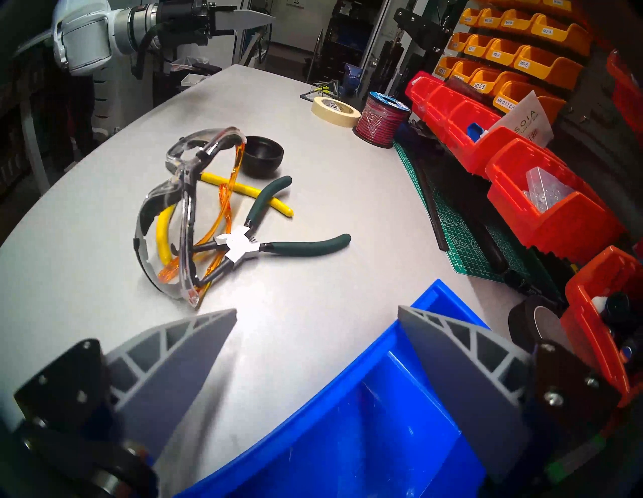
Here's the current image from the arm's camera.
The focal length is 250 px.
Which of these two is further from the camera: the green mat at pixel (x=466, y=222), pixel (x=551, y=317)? The green mat at pixel (x=466, y=222)
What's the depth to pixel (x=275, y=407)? Approximately 13.9cm
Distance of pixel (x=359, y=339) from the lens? Approximately 18.8cm
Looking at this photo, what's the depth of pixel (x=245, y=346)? Approximately 15.9cm
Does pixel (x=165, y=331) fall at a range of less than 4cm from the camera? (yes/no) No
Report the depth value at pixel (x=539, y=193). Approximately 21.8cm
